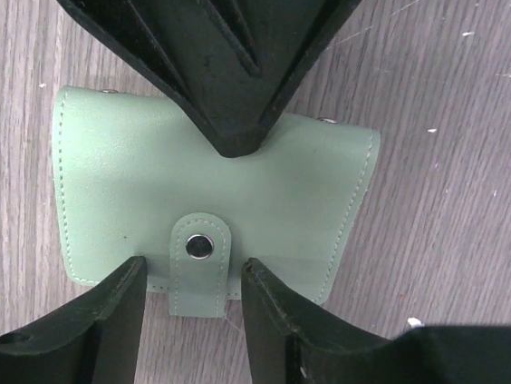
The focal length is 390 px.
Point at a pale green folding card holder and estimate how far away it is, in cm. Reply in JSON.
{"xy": [149, 190], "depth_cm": 13.4}
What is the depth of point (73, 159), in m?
0.129
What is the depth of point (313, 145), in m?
0.122
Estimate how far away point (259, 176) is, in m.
0.129
